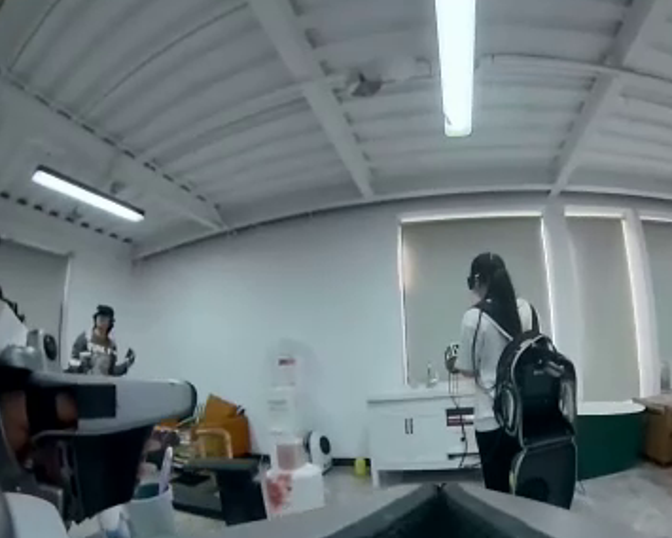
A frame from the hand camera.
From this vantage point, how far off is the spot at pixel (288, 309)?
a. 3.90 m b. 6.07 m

a. 3.90 m

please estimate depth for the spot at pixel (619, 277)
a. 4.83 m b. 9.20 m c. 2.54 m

c. 2.54 m

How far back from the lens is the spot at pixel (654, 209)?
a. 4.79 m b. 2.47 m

b. 2.47 m

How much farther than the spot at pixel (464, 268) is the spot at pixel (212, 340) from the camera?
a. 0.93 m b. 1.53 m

a. 0.93 m

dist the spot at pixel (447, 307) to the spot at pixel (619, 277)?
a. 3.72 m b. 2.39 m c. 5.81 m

b. 2.39 m

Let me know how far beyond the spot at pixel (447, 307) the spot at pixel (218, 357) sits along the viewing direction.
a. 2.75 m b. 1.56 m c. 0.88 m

c. 0.88 m

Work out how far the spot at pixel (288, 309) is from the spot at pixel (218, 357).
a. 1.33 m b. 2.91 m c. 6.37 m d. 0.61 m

a. 1.33 m

